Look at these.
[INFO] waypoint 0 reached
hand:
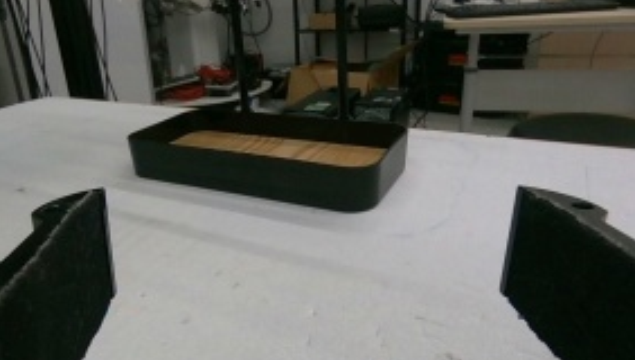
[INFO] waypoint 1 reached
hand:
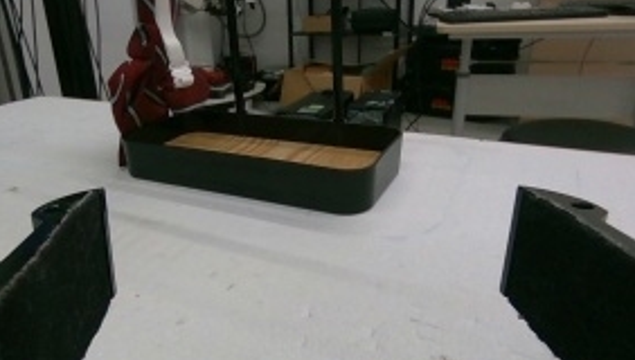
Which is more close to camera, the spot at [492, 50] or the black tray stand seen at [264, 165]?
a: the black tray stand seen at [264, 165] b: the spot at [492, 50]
a
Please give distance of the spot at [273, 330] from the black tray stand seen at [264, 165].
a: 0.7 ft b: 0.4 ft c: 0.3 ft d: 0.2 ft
b
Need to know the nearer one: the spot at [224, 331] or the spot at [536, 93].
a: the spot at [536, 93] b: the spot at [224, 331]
b
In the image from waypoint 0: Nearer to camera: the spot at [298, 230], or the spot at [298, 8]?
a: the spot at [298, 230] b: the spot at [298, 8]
a
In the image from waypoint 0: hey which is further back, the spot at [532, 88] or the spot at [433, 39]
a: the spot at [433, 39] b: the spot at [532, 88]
a
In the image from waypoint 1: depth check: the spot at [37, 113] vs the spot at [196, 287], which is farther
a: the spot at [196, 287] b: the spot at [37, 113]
b
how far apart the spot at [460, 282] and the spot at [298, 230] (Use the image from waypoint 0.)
0.3 ft
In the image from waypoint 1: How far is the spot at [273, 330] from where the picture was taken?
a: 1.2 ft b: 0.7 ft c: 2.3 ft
b
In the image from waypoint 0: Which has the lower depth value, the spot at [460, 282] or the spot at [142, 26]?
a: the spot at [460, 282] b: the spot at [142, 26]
a
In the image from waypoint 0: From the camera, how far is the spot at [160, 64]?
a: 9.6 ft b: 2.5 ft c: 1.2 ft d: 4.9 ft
a
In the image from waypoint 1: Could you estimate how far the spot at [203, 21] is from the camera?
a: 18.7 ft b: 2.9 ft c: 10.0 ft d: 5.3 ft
c
